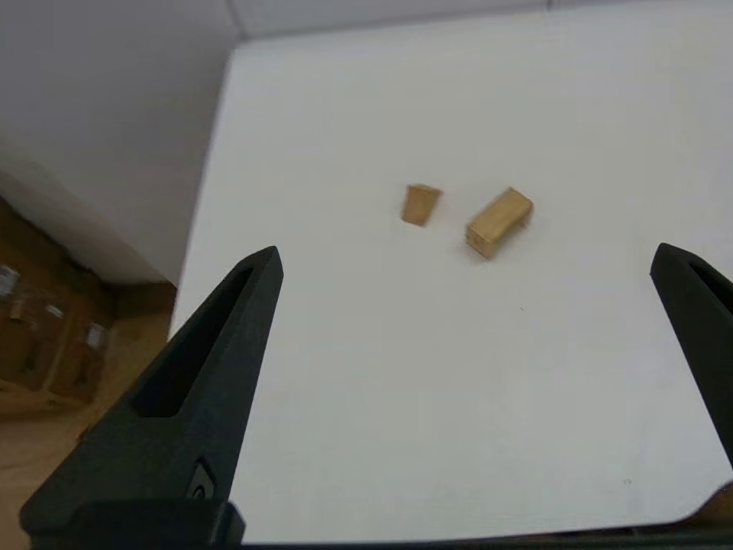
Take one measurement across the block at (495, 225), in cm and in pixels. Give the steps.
Physical span ≈ 6.6 cm
Opposite edges: (472, 247), (525, 197)
Span in pixels = sqrt((525 - 472)^2 + (247 - 197)^2) = 73 px
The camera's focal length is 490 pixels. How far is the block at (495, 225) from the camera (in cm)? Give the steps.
Depth = focal length * physical span / span in pixels = 490 * 6.6 / 73 = 44.3 cm
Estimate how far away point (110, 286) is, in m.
1.272
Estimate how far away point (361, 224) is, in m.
0.481
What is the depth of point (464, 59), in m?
0.590
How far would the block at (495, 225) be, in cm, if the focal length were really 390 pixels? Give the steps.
Depth = focal length * physical span / span in pixels = 390 * 6.6 / 73 = 35.3 cm
